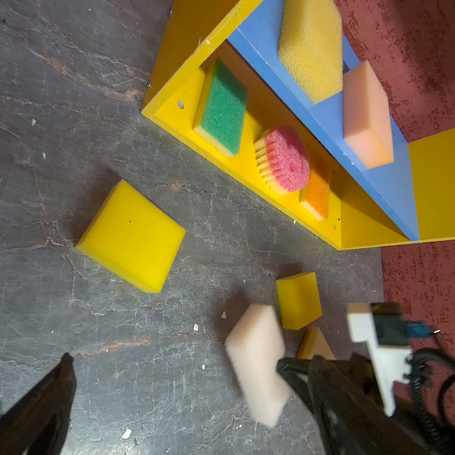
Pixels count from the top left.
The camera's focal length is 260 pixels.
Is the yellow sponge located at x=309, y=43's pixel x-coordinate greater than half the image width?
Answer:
yes
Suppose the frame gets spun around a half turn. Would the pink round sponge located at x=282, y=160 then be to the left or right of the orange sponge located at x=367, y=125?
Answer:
right
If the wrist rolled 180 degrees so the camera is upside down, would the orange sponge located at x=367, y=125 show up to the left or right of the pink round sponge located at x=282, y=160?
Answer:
left
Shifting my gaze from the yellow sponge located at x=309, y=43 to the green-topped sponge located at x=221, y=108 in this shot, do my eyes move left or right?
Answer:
left
